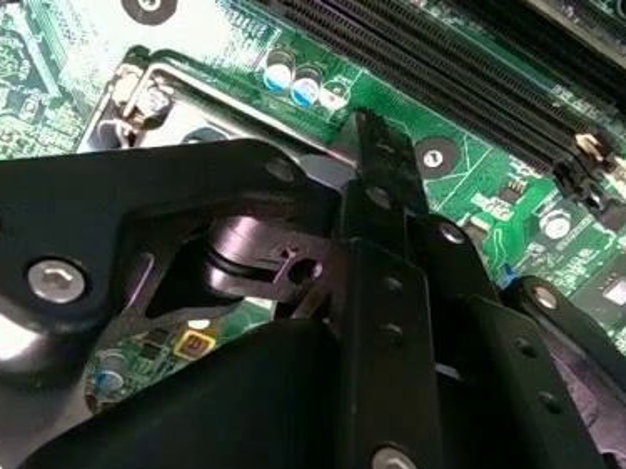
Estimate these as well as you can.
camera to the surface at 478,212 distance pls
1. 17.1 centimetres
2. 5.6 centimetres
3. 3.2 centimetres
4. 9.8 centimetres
1
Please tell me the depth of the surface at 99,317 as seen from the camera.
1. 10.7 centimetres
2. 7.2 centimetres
2
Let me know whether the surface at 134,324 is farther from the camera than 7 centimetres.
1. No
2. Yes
2
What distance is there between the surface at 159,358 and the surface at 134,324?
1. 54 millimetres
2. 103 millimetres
2
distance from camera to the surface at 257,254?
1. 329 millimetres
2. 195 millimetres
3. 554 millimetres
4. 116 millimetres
4
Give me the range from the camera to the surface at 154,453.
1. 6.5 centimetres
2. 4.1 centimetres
1
